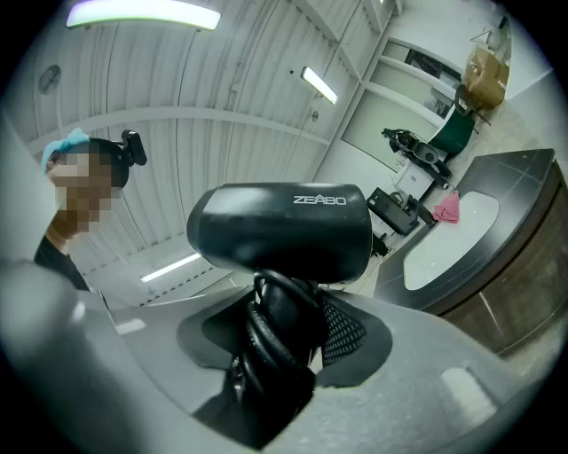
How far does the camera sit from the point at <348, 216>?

Around 0.07 m.

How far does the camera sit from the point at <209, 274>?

Around 3.49 m.

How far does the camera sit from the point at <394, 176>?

Around 2.58 m.

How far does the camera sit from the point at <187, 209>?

Around 1.84 m.

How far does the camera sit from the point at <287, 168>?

Around 3.04 m.

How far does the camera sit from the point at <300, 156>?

Around 3.01 m.

